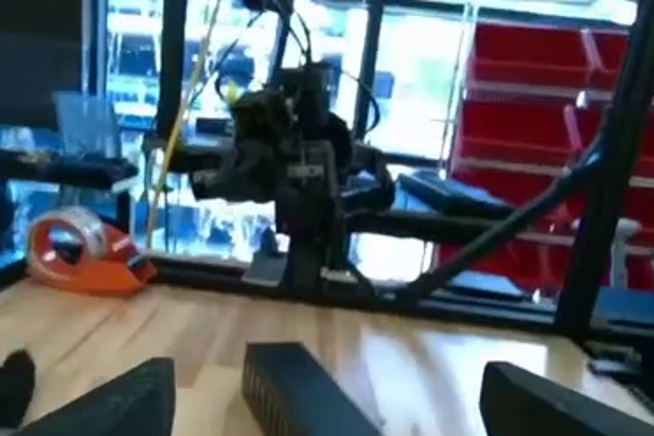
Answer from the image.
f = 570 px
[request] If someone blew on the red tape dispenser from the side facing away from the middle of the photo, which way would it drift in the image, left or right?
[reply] right
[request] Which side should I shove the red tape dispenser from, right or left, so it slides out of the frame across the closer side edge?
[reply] right
